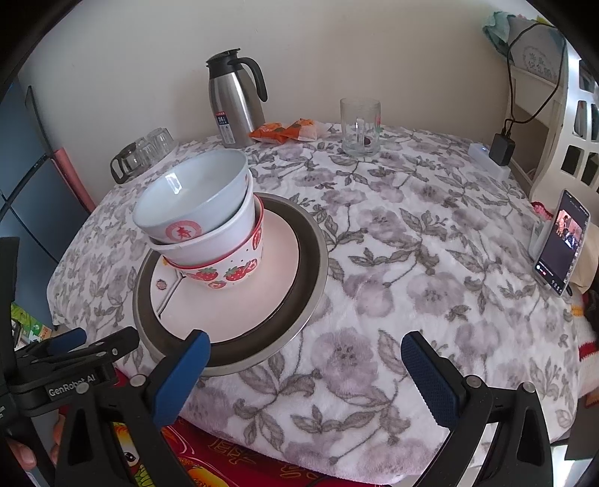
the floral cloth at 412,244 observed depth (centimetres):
27.6
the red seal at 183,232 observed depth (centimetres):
15.0
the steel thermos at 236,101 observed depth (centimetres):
43.6
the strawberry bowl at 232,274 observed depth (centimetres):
20.9
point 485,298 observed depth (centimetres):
21.7
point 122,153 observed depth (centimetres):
53.8
